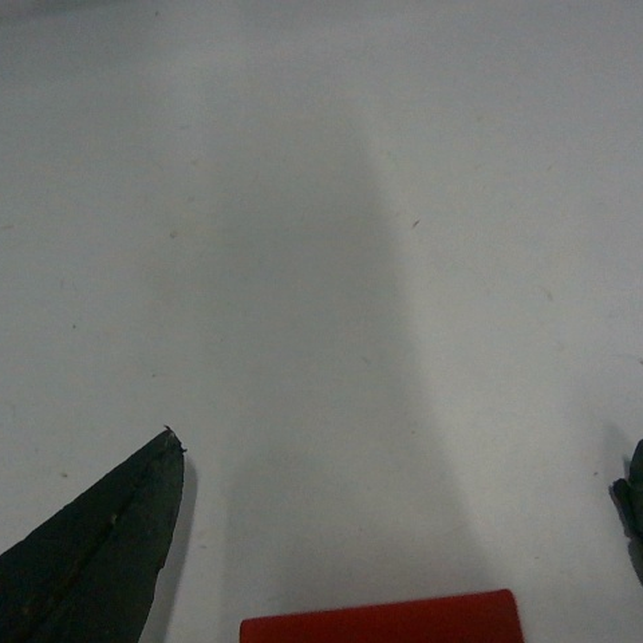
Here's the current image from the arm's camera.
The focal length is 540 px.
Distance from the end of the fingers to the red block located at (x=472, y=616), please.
The fingertips are 30 millimeters from the red block located at (x=472, y=616).
